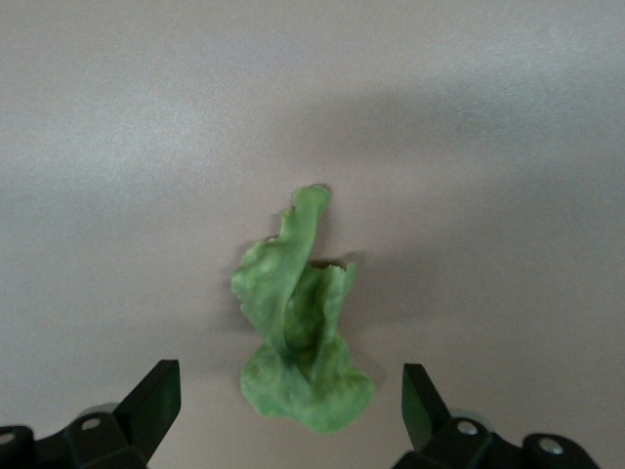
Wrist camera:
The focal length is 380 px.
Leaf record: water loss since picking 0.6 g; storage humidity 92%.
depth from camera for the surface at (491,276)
approx. 203 mm
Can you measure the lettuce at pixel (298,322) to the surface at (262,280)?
approx. 28 mm
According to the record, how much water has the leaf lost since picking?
The leaf has lost 0.6 g of water since picking.
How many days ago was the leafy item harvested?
The photograph does not reveal when it was harvested.
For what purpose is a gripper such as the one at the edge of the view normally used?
It is normally used for grasping and holding objects so that they can be moved.
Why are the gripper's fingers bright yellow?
They are black, not yellow.
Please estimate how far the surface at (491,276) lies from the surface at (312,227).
approx. 102 mm
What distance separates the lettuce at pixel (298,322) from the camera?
approx. 185 mm
